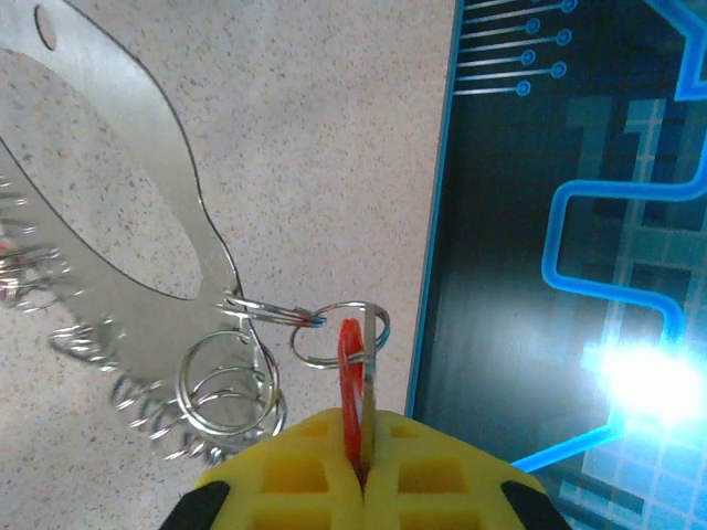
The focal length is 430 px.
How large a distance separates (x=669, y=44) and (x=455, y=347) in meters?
0.430

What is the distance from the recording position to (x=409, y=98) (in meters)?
0.505

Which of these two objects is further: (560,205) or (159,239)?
(560,205)

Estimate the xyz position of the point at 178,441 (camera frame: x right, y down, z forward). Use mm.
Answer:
(-144, 140, 349)

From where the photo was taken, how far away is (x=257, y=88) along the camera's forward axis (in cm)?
34.7

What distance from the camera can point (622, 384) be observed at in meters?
0.491

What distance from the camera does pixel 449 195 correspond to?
61.6 centimetres

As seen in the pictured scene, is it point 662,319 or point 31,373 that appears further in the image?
point 662,319

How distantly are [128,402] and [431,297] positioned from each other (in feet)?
1.429

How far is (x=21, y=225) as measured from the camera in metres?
0.245

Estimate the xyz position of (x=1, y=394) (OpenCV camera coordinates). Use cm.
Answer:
(-20.8, 7.4, 25.2)

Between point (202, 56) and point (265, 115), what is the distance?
0.066 meters

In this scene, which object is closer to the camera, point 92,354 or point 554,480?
point 92,354

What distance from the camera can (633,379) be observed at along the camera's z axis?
19.05 inches

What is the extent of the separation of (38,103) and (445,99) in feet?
1.565

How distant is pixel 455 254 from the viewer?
615 mm

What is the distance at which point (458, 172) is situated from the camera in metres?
0.604
